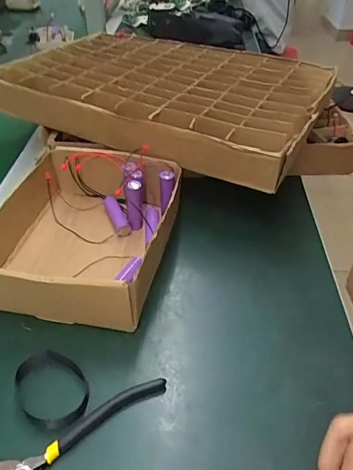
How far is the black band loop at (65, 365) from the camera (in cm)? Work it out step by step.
Endpoints: (50, 349), (50, 430)
Real span ≈ 6.9 cm
Span in the image = 430 - 349 = 81 px
Focal length ≈ 410 px
Distance from the camera = focal length * real span / span in the image = 410 * 6.9 / 81 = 34.9 cm
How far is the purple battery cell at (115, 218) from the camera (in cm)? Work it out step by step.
Endpoints: (107, 196), (126, 235)
Real span ≈ 5.6 cm
Span in the image = sqrt((126 - 107)^2 + (235 - 196)^2) = 43 px
Distance from the camera = focal length * real span / span in the image = 410 * 5.6 / 43 = 53.4 cm
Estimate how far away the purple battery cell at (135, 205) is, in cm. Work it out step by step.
Endpoints: (133, 179), (133, 230)
Real span ≈ 6.4 cm
Span in the image = 230 - 179 = 51 px
Distance from the camera = focal length * real span / span in the image = 410 * 6.4 / 51 = 51.5 cm
